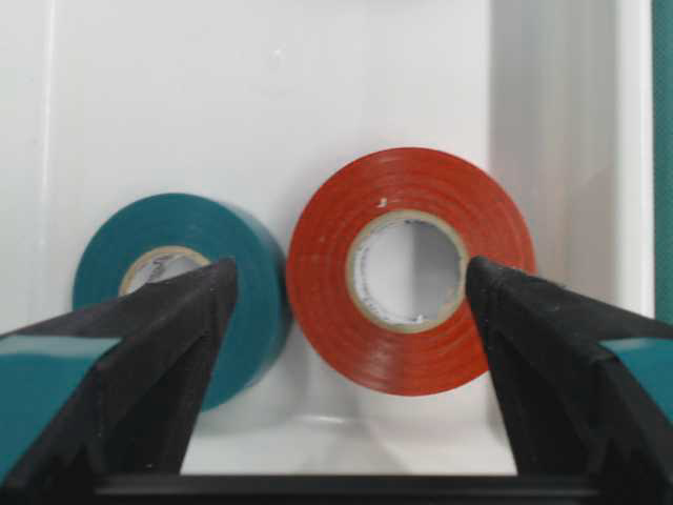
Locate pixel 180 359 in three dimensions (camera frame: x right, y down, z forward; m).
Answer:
(-0.031, 0.023, 0.139)

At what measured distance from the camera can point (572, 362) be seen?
0.104 m

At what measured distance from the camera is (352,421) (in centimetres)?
22.1

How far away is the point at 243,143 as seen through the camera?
0.763 ft

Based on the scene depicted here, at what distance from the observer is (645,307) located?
167 millimetres

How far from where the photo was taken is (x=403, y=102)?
0.222m

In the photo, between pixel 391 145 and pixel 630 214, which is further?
pixel 391 145

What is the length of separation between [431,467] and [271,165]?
11.3 cm

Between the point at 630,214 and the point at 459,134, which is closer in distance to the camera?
the point at 630,214

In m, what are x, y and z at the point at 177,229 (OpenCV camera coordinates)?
(-0.049, -0.006, 0.217)

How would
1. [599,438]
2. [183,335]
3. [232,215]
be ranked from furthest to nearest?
[232,215] → [183,335] → [599,438]

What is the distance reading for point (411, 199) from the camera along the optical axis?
200 millimetres

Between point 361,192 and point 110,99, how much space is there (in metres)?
0.105

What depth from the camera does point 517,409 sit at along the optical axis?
13.2 centimetres

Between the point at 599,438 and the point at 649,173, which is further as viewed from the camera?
the point at 649,173

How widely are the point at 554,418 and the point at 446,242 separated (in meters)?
0.095

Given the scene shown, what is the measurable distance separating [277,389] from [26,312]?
0.096 metres

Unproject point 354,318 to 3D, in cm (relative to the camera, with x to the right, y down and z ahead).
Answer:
(0.8, 2.1, 20.2)

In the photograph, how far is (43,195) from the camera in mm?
245

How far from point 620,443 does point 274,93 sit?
17.2 centimetres

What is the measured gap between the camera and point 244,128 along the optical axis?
0.764 ft

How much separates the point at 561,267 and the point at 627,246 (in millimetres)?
38

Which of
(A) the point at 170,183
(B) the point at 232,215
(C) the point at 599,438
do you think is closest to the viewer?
(C) the point at 599,438
